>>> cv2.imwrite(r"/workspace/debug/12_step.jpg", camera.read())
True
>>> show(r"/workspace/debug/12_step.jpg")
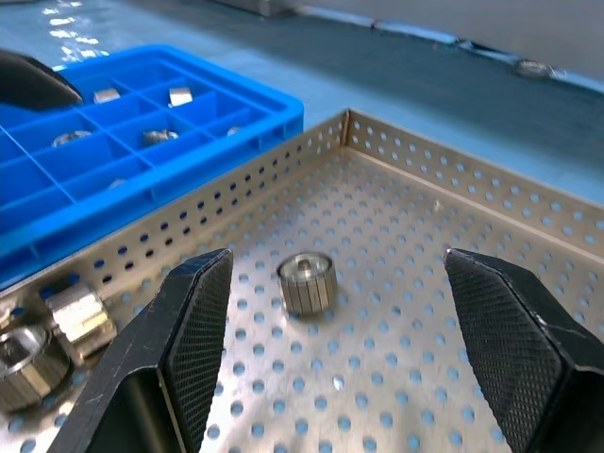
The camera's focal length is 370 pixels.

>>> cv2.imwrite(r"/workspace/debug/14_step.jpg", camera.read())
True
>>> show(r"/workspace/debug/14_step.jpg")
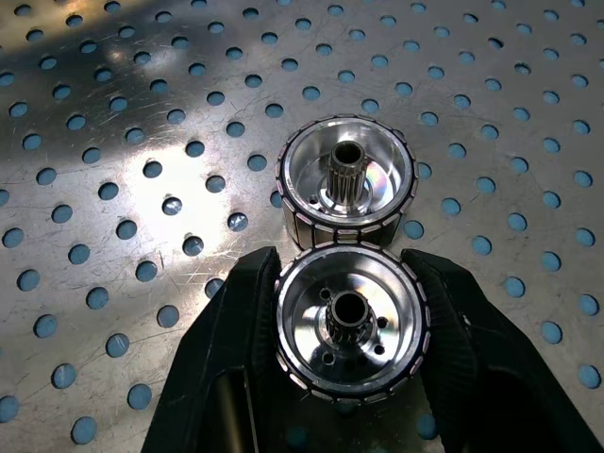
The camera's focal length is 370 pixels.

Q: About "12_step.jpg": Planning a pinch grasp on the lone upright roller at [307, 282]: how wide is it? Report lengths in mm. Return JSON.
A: {"result_mm": 32}
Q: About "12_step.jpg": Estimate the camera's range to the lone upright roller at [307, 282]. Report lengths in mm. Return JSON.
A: {"result_mm": 214}
